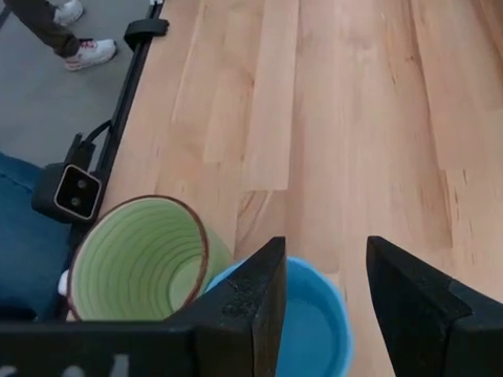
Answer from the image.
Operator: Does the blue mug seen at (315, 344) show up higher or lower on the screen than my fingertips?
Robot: lower
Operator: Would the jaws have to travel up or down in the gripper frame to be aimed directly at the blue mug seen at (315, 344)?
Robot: down
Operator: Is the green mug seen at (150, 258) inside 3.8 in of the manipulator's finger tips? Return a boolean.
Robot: false
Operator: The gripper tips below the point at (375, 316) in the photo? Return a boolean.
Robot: false
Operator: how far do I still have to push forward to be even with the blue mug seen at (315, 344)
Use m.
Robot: 0.103 m
